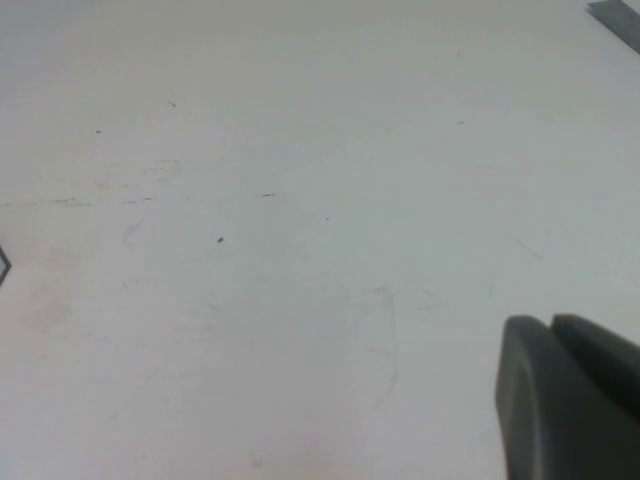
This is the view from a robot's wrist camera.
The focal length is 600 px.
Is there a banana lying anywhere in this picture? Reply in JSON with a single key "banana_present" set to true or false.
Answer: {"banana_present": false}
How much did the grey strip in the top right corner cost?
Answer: I can't tell what the grey strip cost from a photo.
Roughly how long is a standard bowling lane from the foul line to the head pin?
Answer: A standard bowling lane is 60 feet, or about 18.3 metres, from the foul line to the head pin.
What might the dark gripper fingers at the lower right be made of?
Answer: Probably plastic or rubber
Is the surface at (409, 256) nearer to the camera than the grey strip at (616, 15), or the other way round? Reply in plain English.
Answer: Looks like the surface at (409, 256).
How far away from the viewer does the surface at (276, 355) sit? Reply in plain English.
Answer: Around 307 mm.
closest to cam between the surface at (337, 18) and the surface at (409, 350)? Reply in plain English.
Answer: The surface at (409, 350) is closer.
